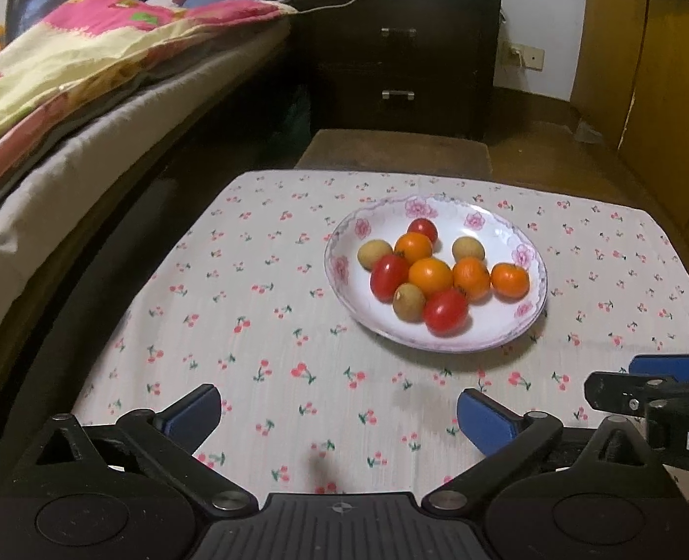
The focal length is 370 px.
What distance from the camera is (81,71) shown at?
28.3 centimetres

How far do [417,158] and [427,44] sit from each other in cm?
60.3

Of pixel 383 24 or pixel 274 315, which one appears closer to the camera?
pixel 274 315

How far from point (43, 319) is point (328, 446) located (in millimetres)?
248

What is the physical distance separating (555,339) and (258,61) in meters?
0.718

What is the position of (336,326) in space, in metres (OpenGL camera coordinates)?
(-0.006, -0.036, -0.285)

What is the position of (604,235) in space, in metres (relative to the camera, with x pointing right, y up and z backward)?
(0.303, 0.058, -0.352)

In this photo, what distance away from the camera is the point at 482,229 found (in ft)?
1.105

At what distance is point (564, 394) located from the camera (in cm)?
23.1

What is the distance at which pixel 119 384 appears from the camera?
237mm

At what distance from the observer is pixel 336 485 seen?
7.87 inches

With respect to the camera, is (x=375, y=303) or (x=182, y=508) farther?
(x=375, y=303)

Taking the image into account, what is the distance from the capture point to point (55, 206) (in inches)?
9.03

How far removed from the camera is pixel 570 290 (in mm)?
300

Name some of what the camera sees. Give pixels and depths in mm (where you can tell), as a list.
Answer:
- cloth-covered table (254, 289): 315 mm
- dark dresser (407, 58): 885 mm
- colourful quilt (72, 73): 272 mm
- wooden cabinet (677, 73)

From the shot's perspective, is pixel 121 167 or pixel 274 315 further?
pixel 121 167

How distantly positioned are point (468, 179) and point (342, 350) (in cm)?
31.2

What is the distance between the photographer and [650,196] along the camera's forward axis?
74.9 cm
